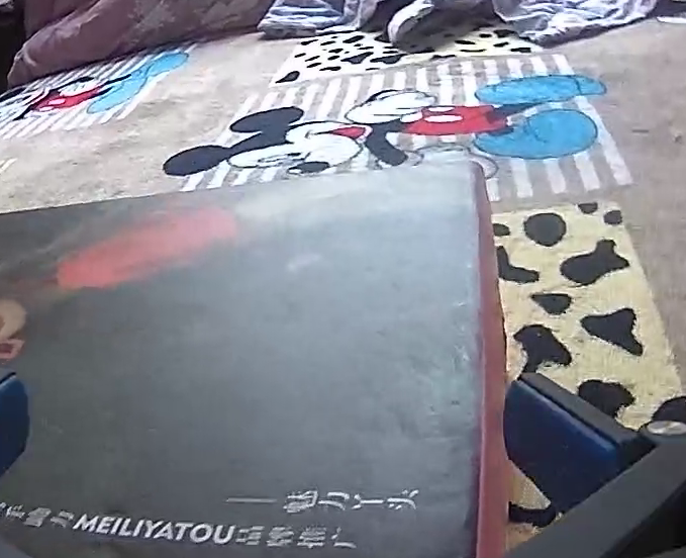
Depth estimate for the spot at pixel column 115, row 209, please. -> approximately 31.7 cm
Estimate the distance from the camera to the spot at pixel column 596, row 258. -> approximately 40.2 cm
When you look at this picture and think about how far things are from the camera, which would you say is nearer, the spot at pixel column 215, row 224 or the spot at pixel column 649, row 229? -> the spot at pixel column 215, row 224
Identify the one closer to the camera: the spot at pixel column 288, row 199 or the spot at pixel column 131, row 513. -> the spot at pixel column 131, row 513
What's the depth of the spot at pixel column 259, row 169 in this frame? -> approximately 58.5 cm
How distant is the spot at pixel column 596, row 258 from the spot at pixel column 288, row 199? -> approximately 19.6 cm
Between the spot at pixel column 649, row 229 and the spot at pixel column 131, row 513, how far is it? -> approximately 34.6 cm
